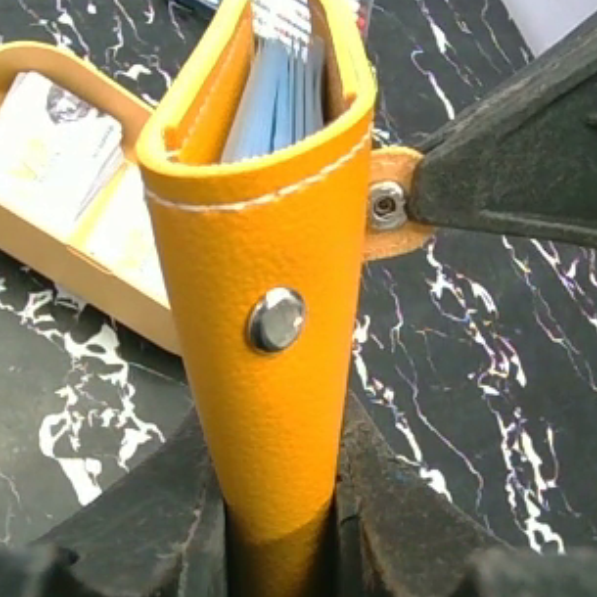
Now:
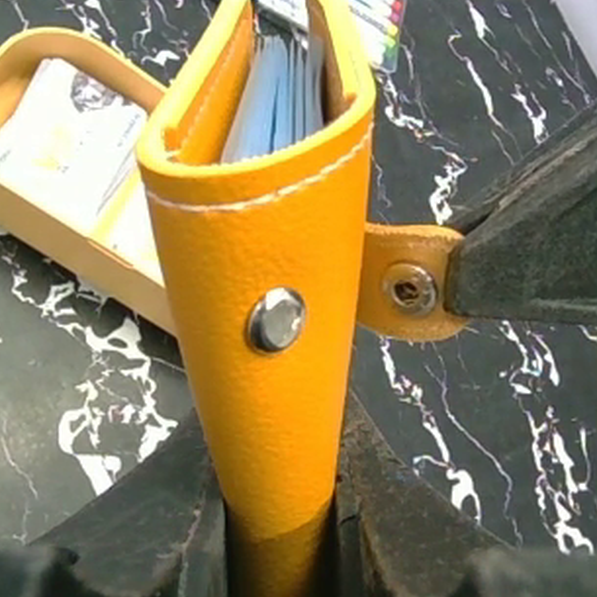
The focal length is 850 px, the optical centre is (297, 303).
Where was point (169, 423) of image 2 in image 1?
[148, 426]
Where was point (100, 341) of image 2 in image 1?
[79, 347]
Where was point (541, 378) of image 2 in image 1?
[508, 380]
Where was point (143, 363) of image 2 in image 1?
[121, 367]
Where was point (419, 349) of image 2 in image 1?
[390, 352]
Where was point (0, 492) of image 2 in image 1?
out of view
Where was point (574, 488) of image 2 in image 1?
[543, 485]
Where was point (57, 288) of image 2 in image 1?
[36, 296]
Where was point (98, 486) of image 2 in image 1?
[82, 488]
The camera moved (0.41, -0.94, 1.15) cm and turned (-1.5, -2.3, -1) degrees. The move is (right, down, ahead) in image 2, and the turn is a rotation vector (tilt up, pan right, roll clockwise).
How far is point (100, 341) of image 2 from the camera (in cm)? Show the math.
Same point in image 1: (79, 347)
Lens distortion: small
Corrected for the turn = (79, 347) rotated by (1.5, 2.3, 1) degrees = (115, 321)
Disparity in y = 321 - 341 = -20 px
Pixels from centre = 321 - 303 = 18 px
Depth = (focal length · move down - pixels from centre · move ahead) / disparity = (850 · (-0.94) - 18 · 1.15) / (-20) = (-799 - 20.7) / (-20) = -819.7 / (-20) = 41.0 cm
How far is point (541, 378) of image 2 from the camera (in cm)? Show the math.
Same point in image 1: (508, 380)
Lens distortion: small
Corrected for the turn = (508, 380) rotated by (1.5, 2.3, 1) degrees = (543, 362)
Disparity in y = 362 - 378 = -16 px
Pixels from centre = 362 - 303 = 59 px
Depth = (focal length · move down - pixels from centre · move ahead) / disparity = (850 · (-0.94) - 59 · 1.15) / (-16) = (-799 - 67.85) / (-16) = -866.85 / (-16) = 54.2 cm
